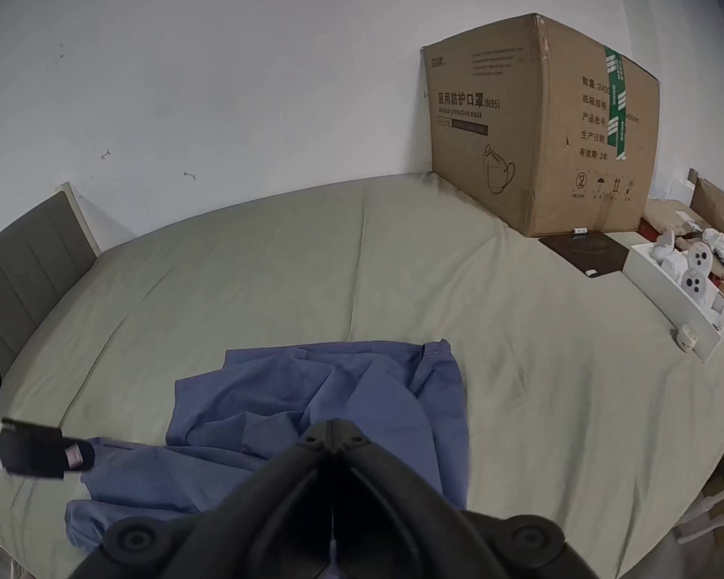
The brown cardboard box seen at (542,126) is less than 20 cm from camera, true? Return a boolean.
false
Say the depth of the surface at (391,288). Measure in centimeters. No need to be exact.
about 46 cm
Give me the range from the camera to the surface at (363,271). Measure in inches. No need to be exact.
about 20 in
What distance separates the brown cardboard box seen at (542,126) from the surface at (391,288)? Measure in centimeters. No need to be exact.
about 45 cm
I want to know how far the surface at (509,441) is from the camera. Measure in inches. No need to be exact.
about 10 in
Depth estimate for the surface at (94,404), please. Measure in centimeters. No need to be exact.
about 29 cm
